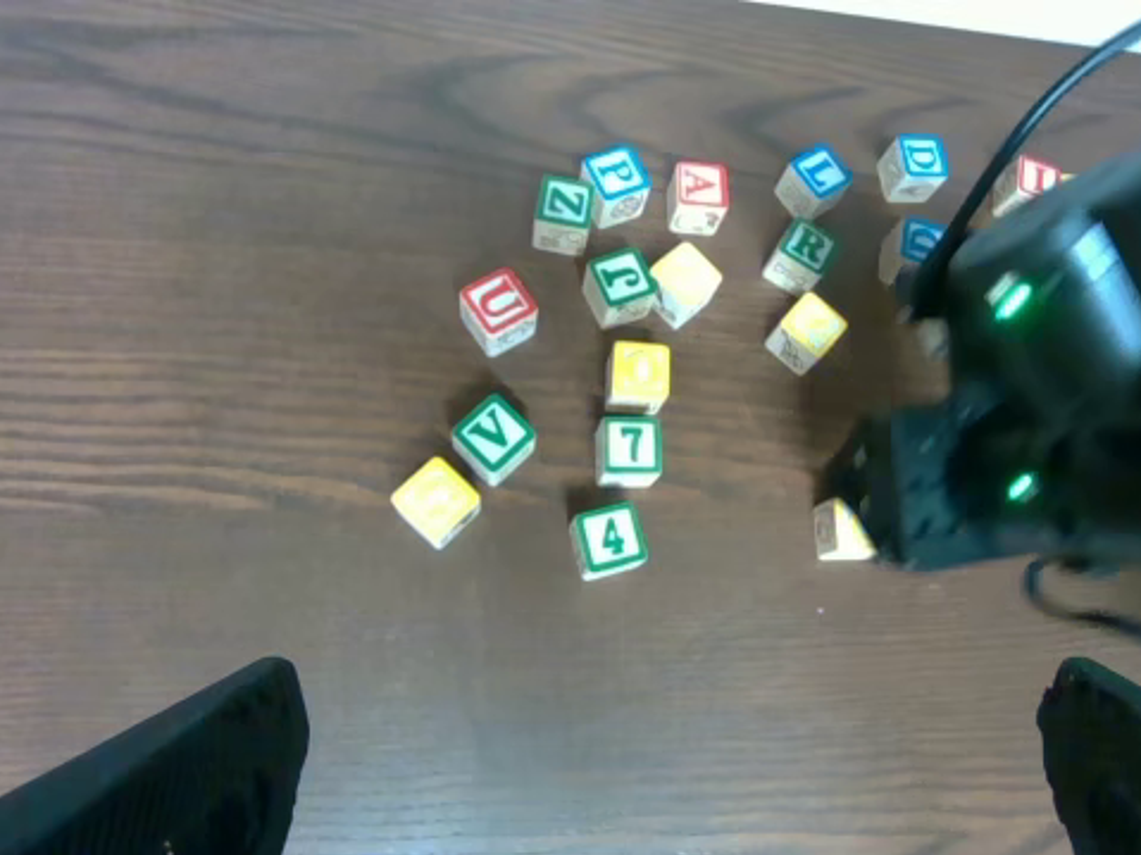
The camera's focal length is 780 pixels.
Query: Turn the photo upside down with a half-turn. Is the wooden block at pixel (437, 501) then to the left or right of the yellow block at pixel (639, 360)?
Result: Right
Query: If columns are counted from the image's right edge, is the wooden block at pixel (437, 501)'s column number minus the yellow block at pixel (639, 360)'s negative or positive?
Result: Positive
